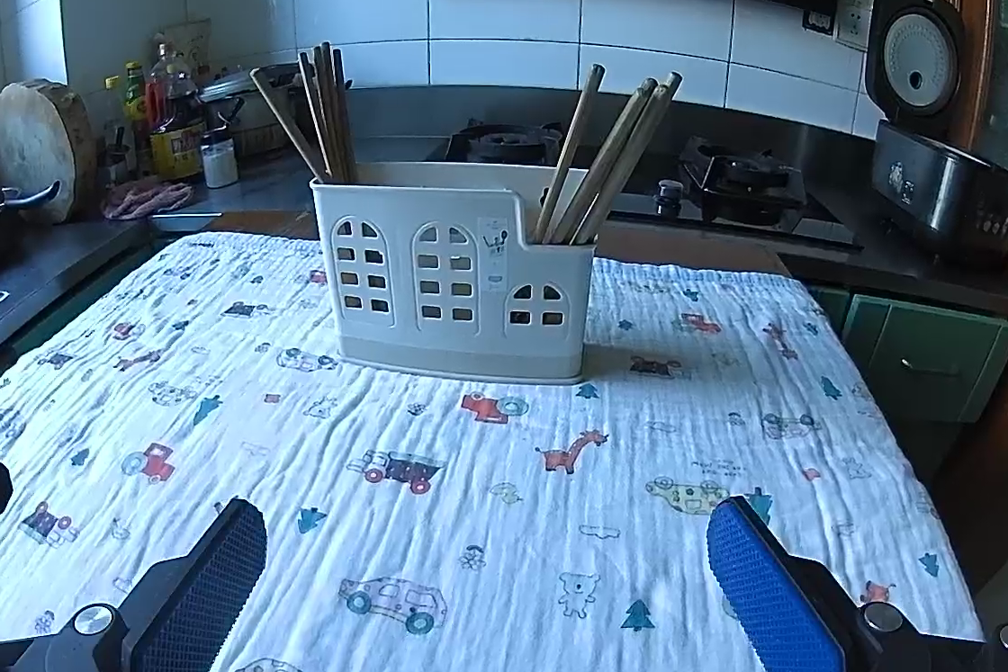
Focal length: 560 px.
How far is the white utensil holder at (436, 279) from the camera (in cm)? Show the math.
Real span: about 18.4 cm
Opposite edges: (326, 266), (590, 276)
Span in pixels = sqrt((590 - 326)^2 + (276 - 266)^2) = 264 px
Distance from the camera = focal length * real span / span in pixels = 560 * 18.4 / 264 = 39.0 cm
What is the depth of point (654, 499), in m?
0.302
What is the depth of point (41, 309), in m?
0.619
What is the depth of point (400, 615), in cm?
24.2
